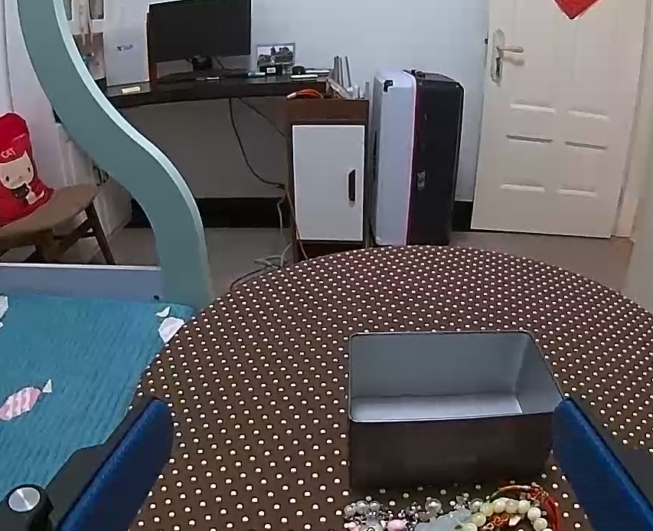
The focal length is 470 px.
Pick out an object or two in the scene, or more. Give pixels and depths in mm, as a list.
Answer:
- bare grey metal box [445, 404]: 362 mm

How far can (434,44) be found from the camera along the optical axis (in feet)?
6.540

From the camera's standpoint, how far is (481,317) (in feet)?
1.569

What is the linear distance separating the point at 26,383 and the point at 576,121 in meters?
2.364

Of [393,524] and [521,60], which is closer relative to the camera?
[393,524]

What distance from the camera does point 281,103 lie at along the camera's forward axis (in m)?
2.196

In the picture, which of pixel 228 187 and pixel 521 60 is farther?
pixel 228 187

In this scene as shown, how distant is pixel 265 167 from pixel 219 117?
13.80 inches

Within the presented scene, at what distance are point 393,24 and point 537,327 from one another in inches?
75.68

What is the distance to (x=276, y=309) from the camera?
50.1 centimetres

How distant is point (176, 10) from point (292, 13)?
0.549m

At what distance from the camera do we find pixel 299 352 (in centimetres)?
43.7

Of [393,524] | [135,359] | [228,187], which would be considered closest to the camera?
[393,524]

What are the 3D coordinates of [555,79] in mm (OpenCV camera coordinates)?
(1066, -888, 1910)

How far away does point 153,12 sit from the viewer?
1.891 meters

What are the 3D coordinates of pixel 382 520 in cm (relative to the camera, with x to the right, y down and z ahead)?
(3.3, 16.4, 26.9)

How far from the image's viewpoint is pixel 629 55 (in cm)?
178.1

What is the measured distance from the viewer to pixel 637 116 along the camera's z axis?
6.294 ft
